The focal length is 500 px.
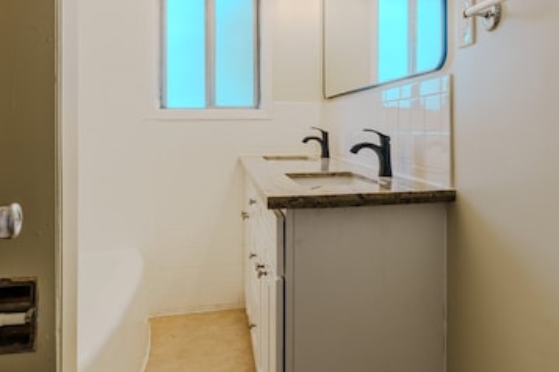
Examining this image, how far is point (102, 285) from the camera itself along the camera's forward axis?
276 centimetres

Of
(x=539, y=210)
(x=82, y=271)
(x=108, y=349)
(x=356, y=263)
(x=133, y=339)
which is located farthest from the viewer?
(x=82, y=271)

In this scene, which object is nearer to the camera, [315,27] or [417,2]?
[417,2]

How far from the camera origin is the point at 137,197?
311 centimetres

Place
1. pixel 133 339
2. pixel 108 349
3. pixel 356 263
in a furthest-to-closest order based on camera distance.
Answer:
pixel 133 339 > pixel 108 349 > pixel 356 263

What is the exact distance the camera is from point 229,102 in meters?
3.28

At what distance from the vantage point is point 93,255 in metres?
3.04

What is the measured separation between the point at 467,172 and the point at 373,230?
31 centimetres

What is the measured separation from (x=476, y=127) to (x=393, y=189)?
0.32 m

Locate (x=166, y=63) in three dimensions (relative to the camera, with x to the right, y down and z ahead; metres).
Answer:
(-0.68, -0.77, 3.20)

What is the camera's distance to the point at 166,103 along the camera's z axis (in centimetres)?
320

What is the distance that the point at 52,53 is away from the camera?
1.06m

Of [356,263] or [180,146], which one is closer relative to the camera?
[356,263]

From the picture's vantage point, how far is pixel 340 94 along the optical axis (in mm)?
2728

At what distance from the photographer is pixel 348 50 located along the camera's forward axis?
2529mm

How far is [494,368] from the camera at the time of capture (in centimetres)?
124

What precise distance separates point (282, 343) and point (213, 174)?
186 centimetres

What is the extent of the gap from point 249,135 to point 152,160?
0.58 m

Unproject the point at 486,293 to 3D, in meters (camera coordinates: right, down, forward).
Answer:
(0.54, 0.28, 1.26)

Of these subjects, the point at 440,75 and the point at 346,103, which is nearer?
the point at 440,75

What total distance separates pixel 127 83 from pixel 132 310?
4.41 feet

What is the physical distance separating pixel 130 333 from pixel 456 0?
183cm

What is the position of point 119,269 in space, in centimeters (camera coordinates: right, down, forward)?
(-81, 42, 282)
